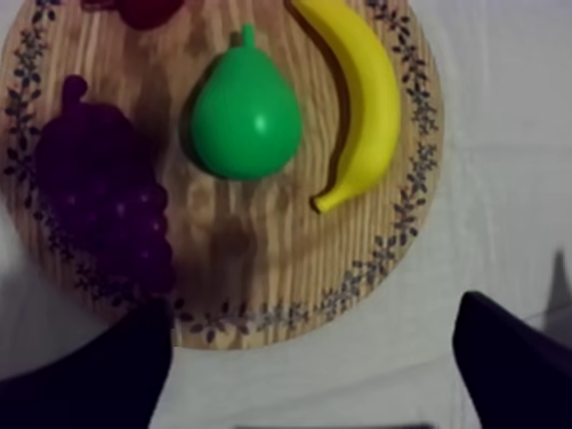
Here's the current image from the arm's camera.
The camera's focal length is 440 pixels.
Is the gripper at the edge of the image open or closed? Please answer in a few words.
It is open.

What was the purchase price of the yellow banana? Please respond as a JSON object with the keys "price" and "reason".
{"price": null, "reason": "The purchase price cannot be determined from the photo."}

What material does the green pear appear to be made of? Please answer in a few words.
Apparently smooth, shiny plastic.

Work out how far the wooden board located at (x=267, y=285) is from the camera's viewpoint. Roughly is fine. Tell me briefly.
The camera is separated from the wooden board located at (x=267, y=285) by 30 centimetres.

